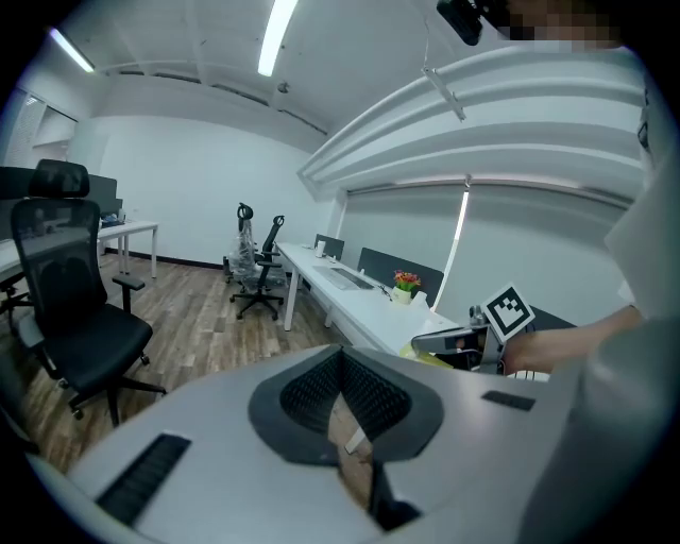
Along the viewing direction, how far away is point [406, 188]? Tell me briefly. It's about 1.51 m away.
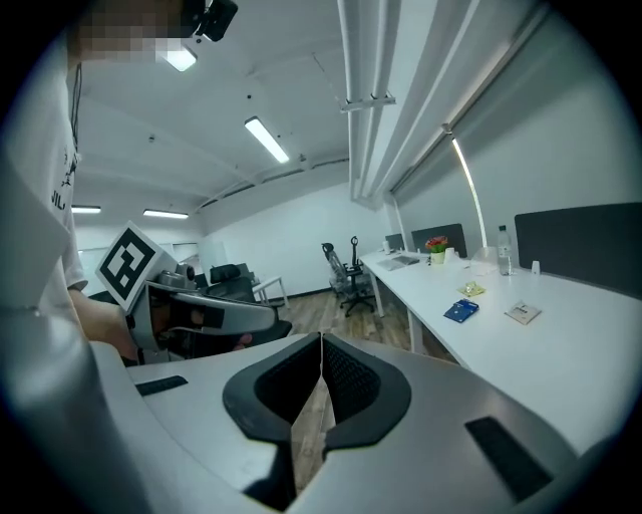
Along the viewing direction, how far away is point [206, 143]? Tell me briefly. It's about 1.85 m away.
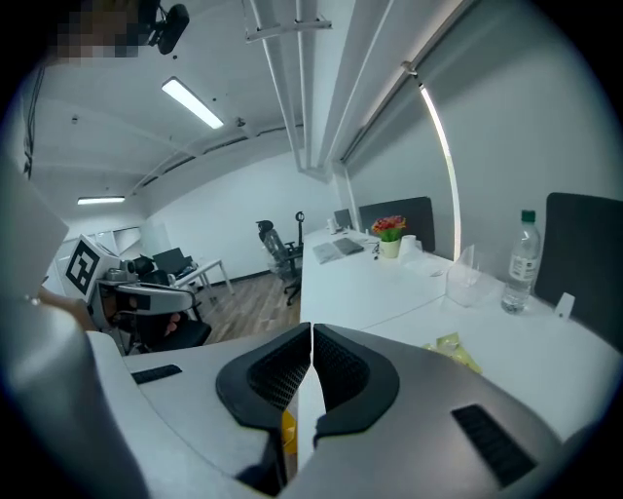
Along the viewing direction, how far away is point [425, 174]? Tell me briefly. It's about 0.72 m away.
